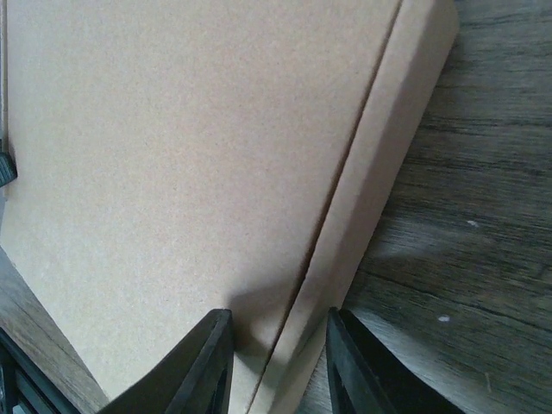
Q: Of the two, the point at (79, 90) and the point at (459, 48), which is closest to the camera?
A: The point at (459, 48)
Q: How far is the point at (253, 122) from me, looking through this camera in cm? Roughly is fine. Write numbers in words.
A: Nine centimetres
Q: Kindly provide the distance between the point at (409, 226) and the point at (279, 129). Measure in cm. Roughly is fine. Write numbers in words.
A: Five centimetres
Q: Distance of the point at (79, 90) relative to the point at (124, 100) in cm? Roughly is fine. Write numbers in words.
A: Three centimetres
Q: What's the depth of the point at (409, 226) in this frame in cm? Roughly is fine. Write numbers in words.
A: Ten centimetres
